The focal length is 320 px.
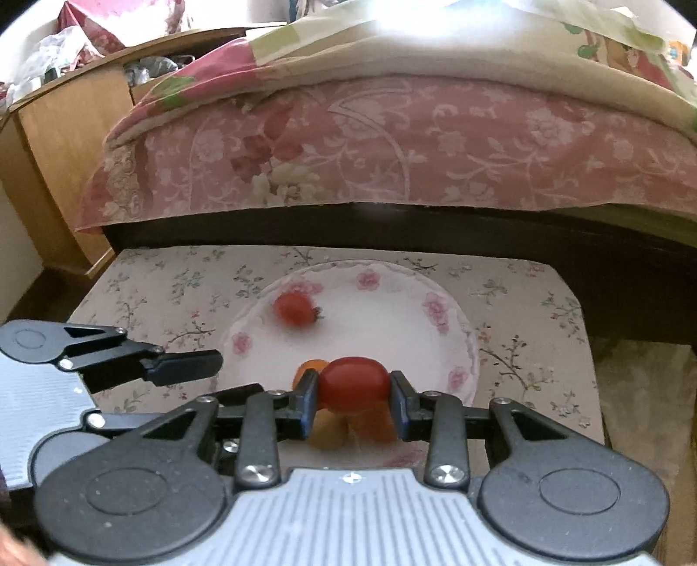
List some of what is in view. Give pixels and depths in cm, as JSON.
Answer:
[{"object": "flowered cloth", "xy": [523, 305], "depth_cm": 24.8}, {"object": "red cherry tomato", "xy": [355, 385], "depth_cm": 13.1}, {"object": "pink floral bedspread", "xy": [392, 144], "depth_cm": 25.3}, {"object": "white plate", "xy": [384, 305], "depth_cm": 25.6}]

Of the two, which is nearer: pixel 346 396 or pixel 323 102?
pixel 346 396

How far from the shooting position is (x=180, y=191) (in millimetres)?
335

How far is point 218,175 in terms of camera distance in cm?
31.0

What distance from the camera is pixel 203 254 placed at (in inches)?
14.43

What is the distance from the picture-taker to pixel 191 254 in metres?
0.371

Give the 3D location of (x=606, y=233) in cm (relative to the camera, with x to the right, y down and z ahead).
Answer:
(24.6, -6.6, 23.6)

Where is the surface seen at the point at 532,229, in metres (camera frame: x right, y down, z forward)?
(0.166, -0.066, 0.258)

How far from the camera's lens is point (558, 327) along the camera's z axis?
227mm

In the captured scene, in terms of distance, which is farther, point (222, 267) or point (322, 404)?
point (222, 267)

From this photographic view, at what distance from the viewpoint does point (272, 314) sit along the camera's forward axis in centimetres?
25.9

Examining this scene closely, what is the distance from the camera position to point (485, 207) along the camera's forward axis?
26.0 centimetres

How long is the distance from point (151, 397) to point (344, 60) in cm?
33.6

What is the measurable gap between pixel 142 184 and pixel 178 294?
168mm

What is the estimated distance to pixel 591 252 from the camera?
252 mm

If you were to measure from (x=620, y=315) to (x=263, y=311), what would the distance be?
391 mm

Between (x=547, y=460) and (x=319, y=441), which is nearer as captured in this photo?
(x=547, y=460)

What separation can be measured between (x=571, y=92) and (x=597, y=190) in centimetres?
9.0
